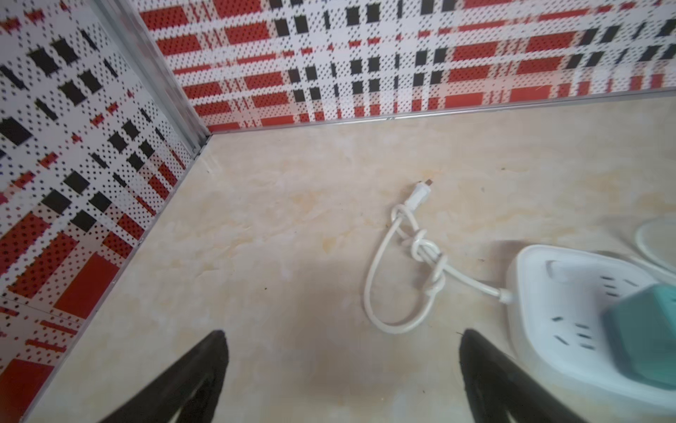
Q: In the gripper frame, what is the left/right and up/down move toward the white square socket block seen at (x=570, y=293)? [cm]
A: Move 17.8 centimeters to the right and 4.9 centimeters down.
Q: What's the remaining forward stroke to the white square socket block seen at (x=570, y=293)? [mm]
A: Something like 73 millimeters.
